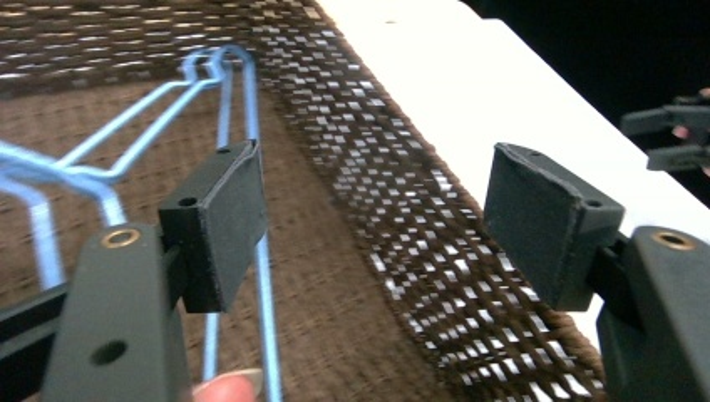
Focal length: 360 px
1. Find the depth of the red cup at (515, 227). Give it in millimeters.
I don't see a red cup.
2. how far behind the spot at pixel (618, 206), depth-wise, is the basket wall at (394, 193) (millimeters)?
approx. 165 mm
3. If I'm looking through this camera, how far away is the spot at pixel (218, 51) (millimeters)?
approx. 345 mm
